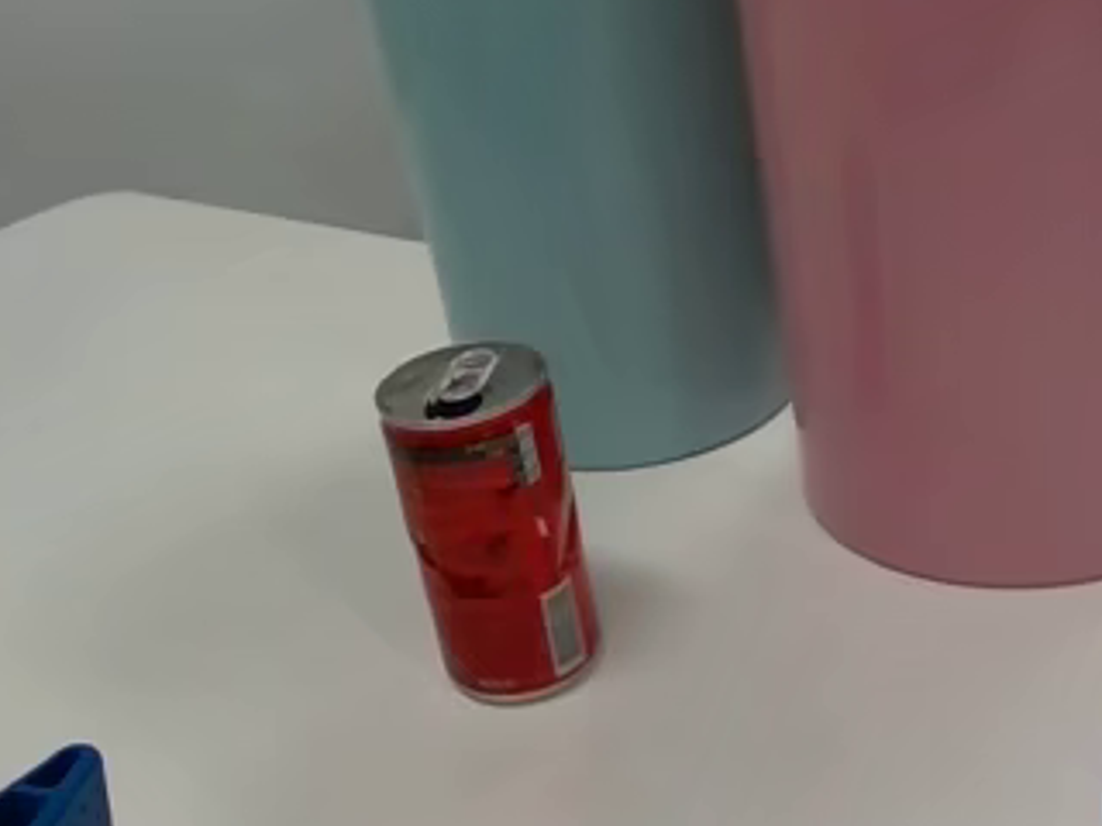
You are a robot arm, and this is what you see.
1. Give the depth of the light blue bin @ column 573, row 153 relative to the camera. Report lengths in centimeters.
48.5 cm
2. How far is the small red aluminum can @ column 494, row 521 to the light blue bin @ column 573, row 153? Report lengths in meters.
0.155 m
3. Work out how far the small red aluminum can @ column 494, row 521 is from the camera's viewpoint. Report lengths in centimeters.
39.3 cm
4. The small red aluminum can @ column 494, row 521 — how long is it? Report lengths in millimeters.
112 mm
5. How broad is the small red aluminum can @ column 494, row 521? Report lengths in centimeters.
5.0 cm
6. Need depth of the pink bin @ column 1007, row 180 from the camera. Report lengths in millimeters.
371 mm
